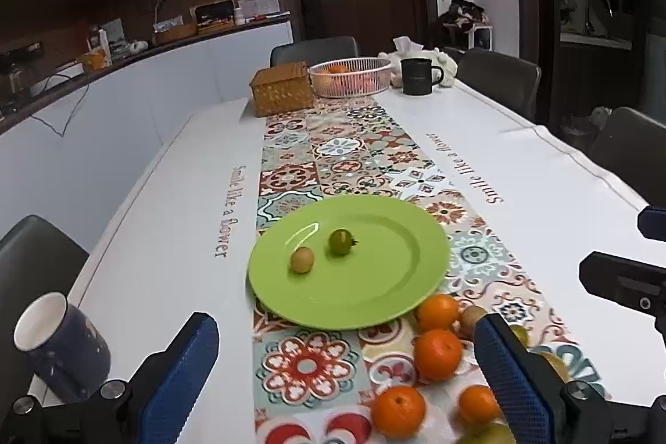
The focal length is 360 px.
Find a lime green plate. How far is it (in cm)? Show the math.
Pixel: (396, 262)
Endpoints: (249, 262), (447, 262)
Size in pixels = 447 - 249 = 198 px
Real size ≈ 21.3 cm
Distance = focal length · real size / size in pixels = 360 · 21.3 / 198 = 38.7 cm
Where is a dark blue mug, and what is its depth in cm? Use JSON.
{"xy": [70, 357], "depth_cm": 24.1}
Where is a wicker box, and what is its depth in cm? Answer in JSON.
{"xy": [280, 89], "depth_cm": 88.4}
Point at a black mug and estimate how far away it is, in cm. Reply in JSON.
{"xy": [419, 81], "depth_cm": 90.3}
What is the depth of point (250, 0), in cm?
179.3
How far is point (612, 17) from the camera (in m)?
1.957
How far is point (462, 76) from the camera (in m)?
1.009
